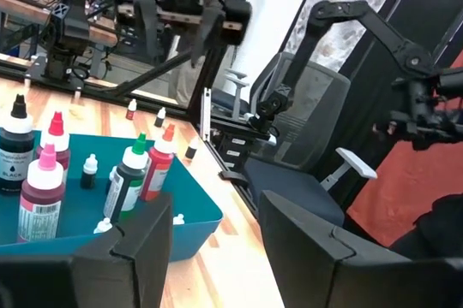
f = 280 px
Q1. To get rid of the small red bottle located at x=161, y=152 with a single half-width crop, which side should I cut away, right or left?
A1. left

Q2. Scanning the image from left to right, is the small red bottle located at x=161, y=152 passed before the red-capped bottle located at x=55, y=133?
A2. no

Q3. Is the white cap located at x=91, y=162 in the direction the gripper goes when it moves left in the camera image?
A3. yes

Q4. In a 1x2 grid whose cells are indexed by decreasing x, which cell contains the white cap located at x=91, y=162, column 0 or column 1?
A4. column 1

